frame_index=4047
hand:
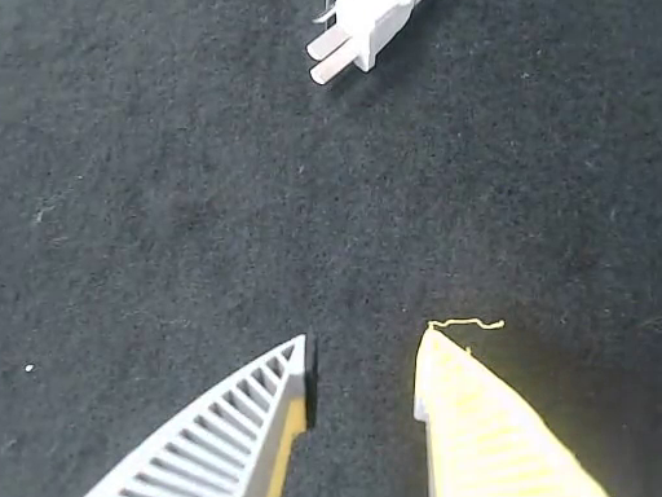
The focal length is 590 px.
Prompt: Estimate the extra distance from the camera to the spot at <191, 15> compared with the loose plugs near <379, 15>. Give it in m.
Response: 0.035 metres

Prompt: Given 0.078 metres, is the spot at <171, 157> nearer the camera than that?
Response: No

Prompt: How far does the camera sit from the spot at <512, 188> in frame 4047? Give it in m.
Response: 0.164 metres

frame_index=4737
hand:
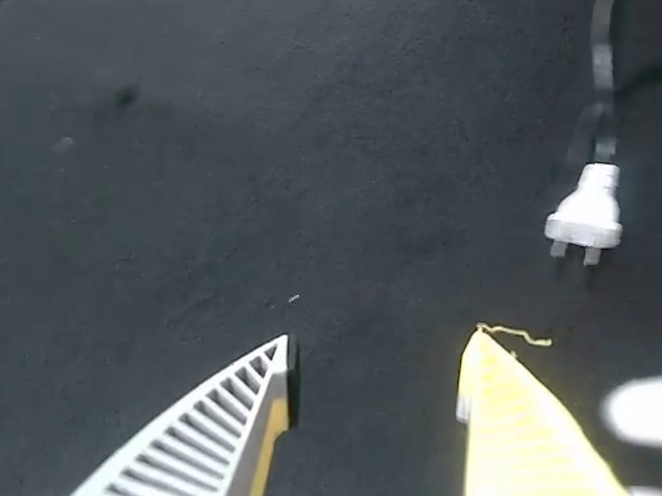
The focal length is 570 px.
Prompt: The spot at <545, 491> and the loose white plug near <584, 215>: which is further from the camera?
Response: The loose white plug near <584, 215>

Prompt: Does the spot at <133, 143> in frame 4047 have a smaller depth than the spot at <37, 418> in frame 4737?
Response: Yes

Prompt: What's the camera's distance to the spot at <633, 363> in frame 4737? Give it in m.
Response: 0.215 metres

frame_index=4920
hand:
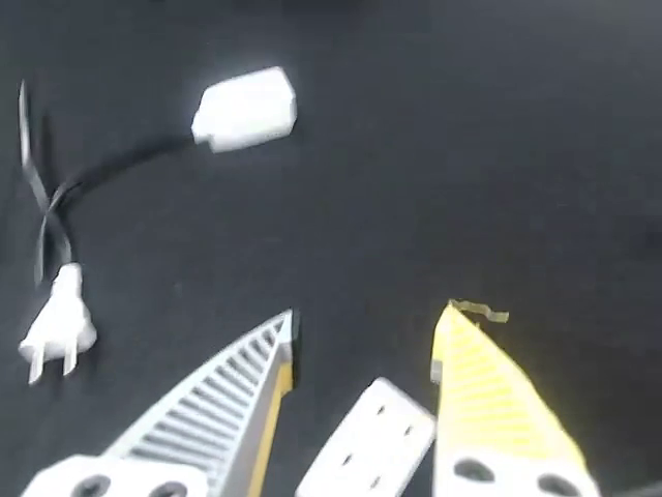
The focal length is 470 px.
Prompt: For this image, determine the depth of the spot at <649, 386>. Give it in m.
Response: 0.216 metres

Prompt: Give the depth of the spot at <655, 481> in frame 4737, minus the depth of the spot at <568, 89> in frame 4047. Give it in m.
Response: 0.027 metres

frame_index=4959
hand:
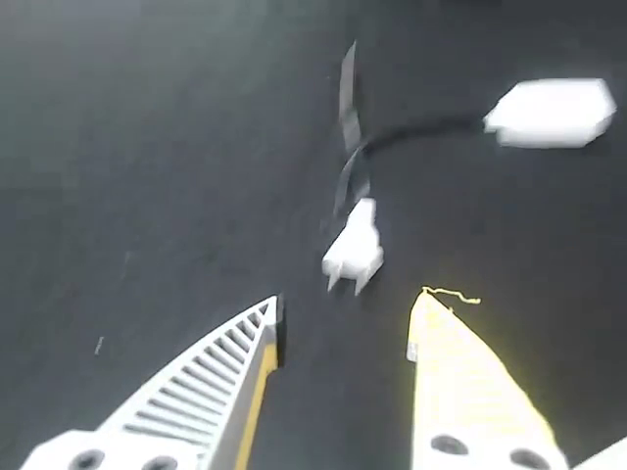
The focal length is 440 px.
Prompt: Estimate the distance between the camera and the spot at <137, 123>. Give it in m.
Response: 0.261 metres

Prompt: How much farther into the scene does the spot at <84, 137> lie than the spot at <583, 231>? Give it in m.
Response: 0.039 metres

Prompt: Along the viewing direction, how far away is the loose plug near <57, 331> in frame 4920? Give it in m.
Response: 0.196 metres

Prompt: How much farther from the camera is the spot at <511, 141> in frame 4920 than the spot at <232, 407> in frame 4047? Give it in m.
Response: 0.201 metres

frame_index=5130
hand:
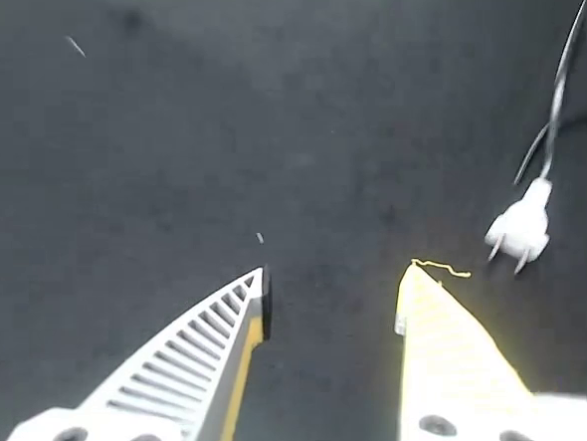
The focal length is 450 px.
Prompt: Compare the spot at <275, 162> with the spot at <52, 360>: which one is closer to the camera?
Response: The spot at <52, 360>

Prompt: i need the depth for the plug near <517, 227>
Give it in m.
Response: 0.227 metres

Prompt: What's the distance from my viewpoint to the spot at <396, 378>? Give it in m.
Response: 0.207 metres

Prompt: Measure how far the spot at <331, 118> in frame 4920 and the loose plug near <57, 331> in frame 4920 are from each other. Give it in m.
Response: 0.195 metres

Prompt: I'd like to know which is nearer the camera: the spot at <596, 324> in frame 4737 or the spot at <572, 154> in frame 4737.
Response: The spot at <596, 324> in frame 4737

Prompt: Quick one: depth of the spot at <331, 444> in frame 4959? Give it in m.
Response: 0.174 metres

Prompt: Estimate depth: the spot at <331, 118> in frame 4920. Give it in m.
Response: 0.300 metres

